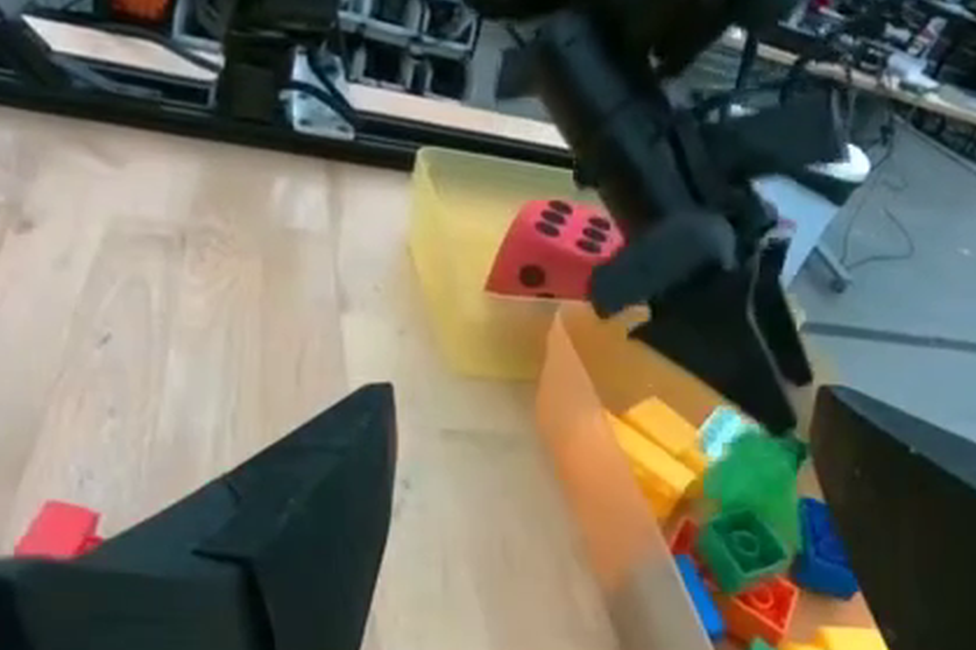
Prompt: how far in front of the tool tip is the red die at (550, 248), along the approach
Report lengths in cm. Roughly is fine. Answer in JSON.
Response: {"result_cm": 34}

